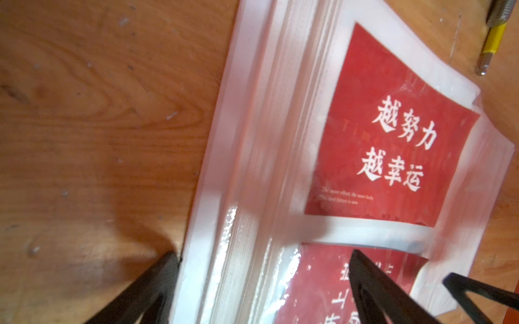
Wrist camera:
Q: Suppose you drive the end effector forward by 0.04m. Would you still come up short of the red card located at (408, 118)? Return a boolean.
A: True
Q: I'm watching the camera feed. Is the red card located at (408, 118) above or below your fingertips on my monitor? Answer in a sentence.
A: The red card located at (408, 118) appears above the fingertips in the picture.
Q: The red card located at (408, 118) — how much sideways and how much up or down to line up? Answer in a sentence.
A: The move is 0.103m to the right and 0.054m up.
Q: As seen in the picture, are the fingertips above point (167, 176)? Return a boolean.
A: False.
